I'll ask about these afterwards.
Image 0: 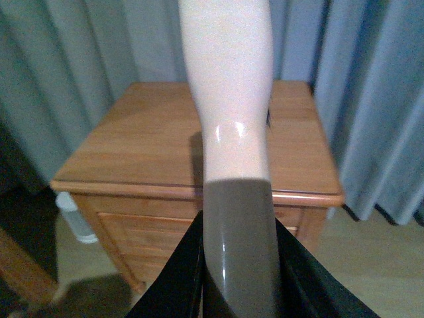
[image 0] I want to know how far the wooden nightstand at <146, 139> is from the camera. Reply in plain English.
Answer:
The distance from the camera to the wooden nightstand at <146, 139> is 0.537 m.
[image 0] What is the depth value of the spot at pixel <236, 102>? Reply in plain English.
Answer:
The camera sees the spot at pixel <236, 102> at a depth of 0.094 m.
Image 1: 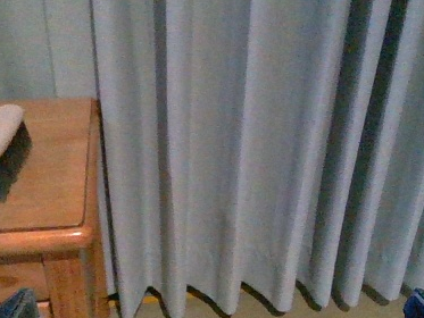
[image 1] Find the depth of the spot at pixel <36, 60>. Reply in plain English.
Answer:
The z-distance from the camera to the spot at pixel <36, 60> is 0.747 m.
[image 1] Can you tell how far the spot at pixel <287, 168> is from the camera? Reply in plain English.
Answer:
From the lens, the spot at pixel <287, 168> is about 0.912 m away.
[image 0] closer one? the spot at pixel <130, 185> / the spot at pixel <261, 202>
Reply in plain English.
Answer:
When the spot at pixel <130, 185> and the spot at pixel <261, 202> are compared by distance to the camera, the closer is the spot at pixel <261, 202>.
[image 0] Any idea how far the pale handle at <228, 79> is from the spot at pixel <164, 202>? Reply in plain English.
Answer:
The segment joining the pale handle at <228, 79> and the spot at pixel <164, 202> has a length of 0.371 m.
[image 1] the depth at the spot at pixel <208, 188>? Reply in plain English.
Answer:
The photo places the spot at pixel <208, 188> at a depth of 0.909 m.
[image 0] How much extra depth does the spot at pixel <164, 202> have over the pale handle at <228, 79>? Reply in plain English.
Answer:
Relative to the camera, the spot at pixel <164, 202> is deeper than the pale handle at <228, 79> by 0.348 m.
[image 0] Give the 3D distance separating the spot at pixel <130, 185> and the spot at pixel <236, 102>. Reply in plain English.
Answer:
The distance from the spot at pixel <130, 185> to the spot at pixel <236, 102> is 0.382 m.
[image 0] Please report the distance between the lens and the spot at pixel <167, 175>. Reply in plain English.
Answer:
Relative to the camera, the spot at pixel <167, 175> sits at a depth of 0.453 m.
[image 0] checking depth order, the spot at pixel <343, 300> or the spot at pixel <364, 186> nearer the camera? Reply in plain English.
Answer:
Of the spot at pixel <343, 300> and the spot at pixel <364, 186>, the lower depth value goes to the spot at pixel <343, 300>.
